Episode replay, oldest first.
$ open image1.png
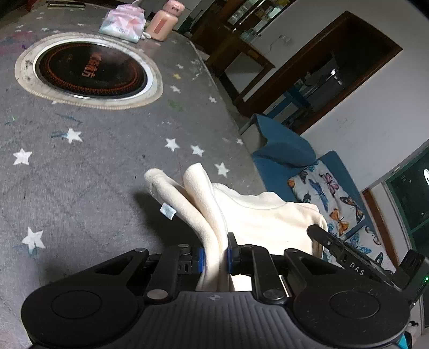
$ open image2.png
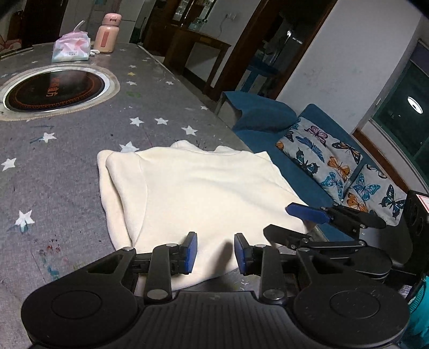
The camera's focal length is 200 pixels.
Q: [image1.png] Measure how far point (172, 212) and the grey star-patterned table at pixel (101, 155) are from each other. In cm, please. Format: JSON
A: {"estimate_cm": 12.2}
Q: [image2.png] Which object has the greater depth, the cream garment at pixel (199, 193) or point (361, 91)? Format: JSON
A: {"estimate": "point (361, 91)"}
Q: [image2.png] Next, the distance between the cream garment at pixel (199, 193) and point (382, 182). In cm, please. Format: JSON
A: {"estimate_cm": 148.7}
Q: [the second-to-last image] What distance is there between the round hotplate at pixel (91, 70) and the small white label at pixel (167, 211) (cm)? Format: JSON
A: {"estimate_cm": 31.3}
